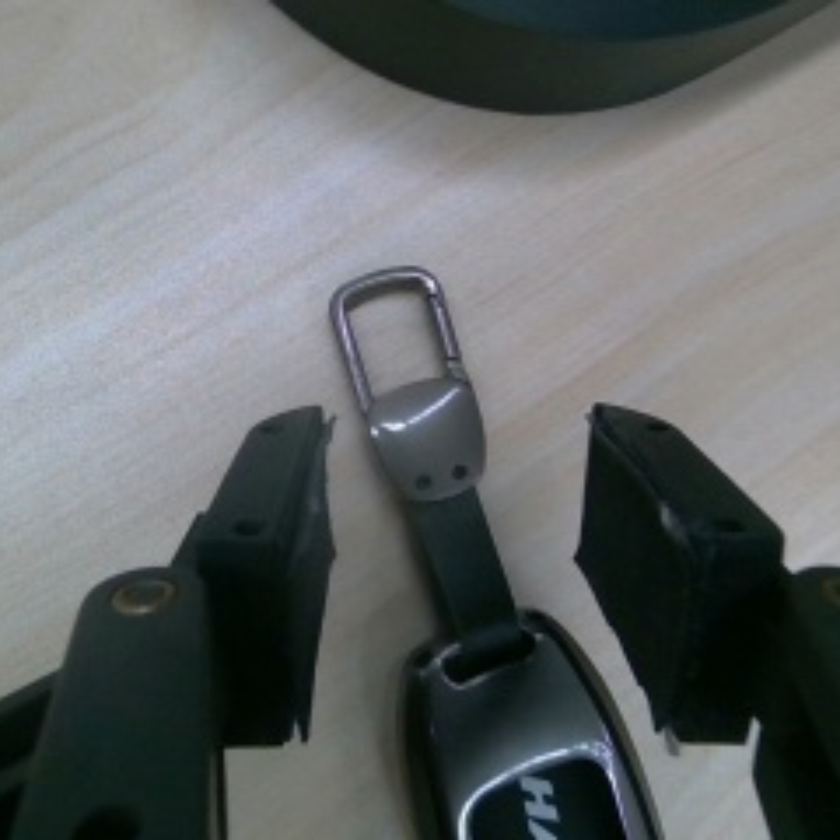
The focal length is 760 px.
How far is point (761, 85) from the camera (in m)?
0.159
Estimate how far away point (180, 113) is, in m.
0.139
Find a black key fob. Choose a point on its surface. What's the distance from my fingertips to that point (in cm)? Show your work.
Where the fingertips would meet: pixel (450, 470), depth ≈ 11.4 cm
Black key fob: pixel (523, 761), depth ≈ 12.4 cm
Forward = object depth - fingertip depth = 12.4 - 11.4 = 1.0 cm
Right of the fingertips ≈ 1.3 cm
Down from the fingertips ≈ 4.8 cm
Total distance = √(forward² + right² + down²) = √(1.0² + 1.3² + 4.8²) = 5.1 cm
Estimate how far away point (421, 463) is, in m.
0.134
